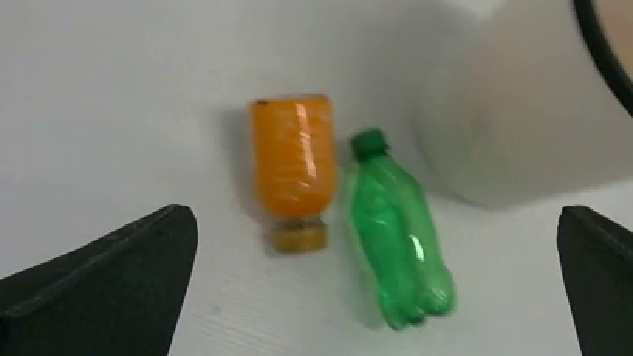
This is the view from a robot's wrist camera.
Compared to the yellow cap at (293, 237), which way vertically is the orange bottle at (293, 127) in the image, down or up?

Up.

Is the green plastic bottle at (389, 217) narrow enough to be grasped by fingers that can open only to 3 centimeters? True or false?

False.

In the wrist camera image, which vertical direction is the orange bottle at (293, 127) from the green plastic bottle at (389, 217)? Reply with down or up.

Up.

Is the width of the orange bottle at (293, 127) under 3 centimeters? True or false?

False.

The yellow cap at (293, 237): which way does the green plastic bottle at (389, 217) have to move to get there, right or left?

Left.

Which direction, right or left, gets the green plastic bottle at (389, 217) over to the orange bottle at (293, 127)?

Left.

